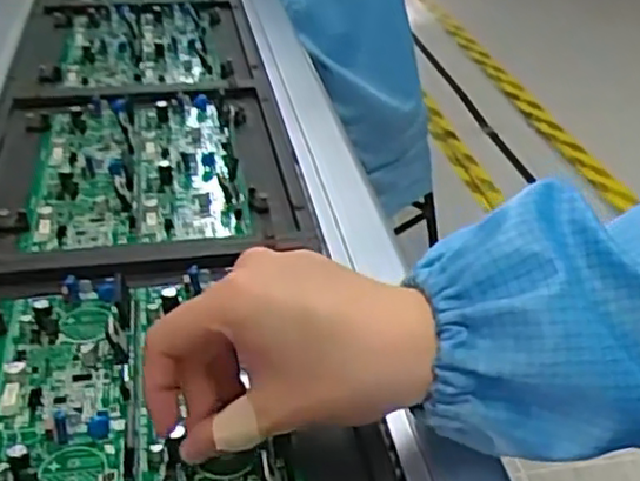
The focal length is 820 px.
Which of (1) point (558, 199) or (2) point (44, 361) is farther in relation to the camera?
(2) point (44, 361)

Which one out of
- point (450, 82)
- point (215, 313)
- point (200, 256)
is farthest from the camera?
point (450, 82)

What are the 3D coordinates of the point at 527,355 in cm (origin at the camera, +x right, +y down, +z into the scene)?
(8.3, 4.6, 32.4)

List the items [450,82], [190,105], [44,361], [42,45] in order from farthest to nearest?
[450,82] → [42,45] → [190,105] → [44,361]

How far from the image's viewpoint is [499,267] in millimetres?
336

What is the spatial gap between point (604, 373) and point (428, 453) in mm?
105

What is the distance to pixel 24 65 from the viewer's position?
76.0 centimetres

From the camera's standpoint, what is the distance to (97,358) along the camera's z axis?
0.440 metres

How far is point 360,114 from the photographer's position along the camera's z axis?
141.2 cm

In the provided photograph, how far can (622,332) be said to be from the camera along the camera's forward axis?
0.354 metres

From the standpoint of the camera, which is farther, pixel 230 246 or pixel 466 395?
pixel 230 246

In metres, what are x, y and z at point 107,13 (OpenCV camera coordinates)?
(-0.236, -0.253, 0.922)

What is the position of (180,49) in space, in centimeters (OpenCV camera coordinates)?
(-14.2, -19.4, 84.0)

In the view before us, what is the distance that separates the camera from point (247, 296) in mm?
334

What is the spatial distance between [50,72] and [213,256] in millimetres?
350

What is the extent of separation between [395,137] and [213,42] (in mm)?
699

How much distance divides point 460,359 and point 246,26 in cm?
64.8

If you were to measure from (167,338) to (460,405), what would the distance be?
12.6 cm

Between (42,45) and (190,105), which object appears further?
(42,45)

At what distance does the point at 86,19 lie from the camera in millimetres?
908

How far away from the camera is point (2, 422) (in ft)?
1.321

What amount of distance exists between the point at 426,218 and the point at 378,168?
270 mm

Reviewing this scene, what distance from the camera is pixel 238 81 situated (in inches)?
30.01
